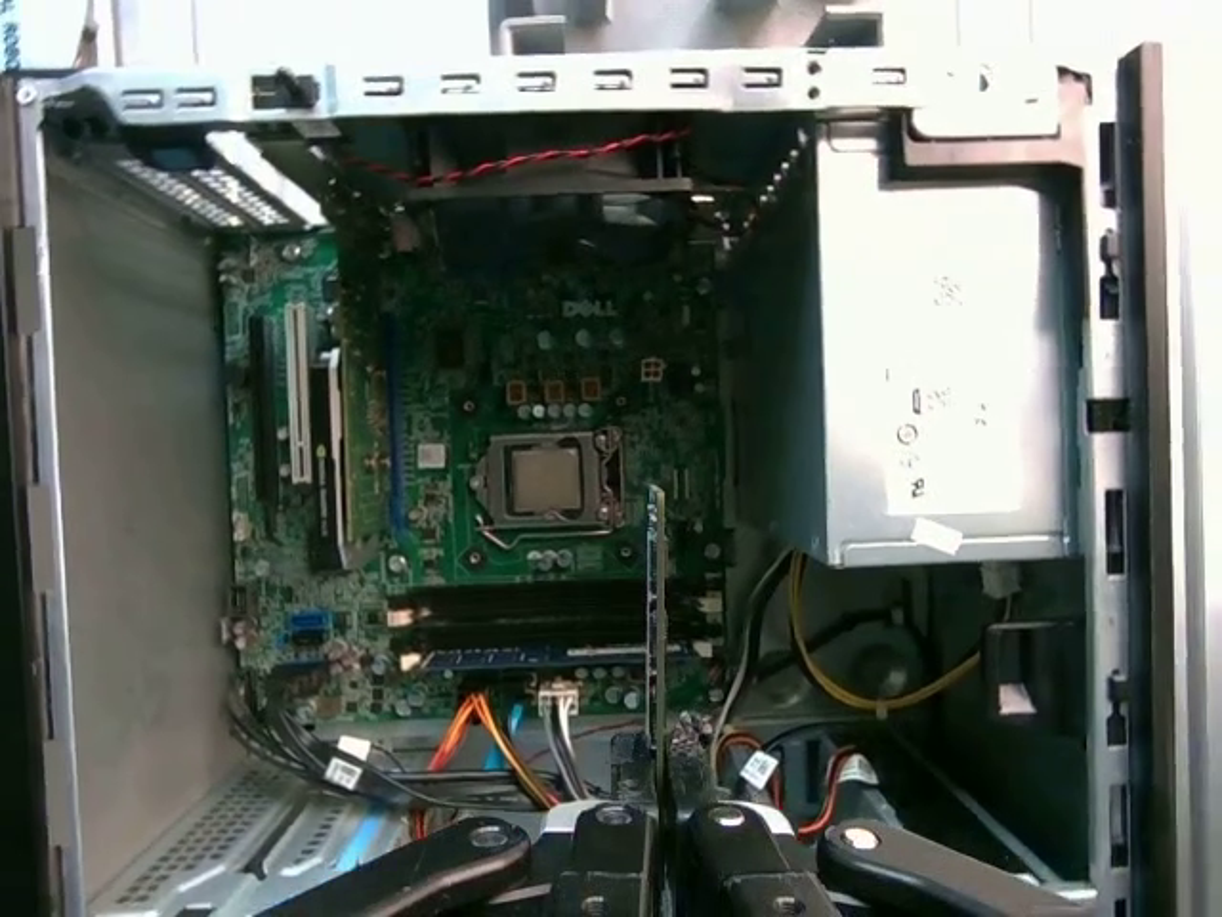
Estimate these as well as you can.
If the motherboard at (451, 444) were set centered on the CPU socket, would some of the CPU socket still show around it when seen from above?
no

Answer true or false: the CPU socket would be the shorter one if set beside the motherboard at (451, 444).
true

